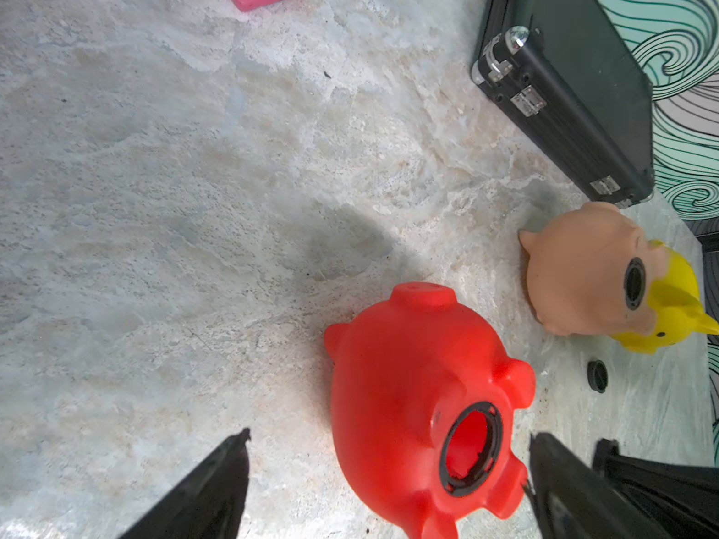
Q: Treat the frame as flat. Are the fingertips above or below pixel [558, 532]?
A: The fingertips appear above pixel [558, 532] in the frame.
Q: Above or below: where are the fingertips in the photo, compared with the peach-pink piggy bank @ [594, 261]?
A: In the photo, the fingertips are below the peach-pink piggy bank @ [594, 261].
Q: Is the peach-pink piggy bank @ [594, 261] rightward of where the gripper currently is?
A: Yes.
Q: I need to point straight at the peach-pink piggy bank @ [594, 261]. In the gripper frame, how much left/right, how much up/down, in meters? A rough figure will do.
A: Go 0.18 meters to the right and 0.03 meters down.
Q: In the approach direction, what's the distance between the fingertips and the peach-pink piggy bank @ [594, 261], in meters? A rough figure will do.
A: 0.18 meters ahead.
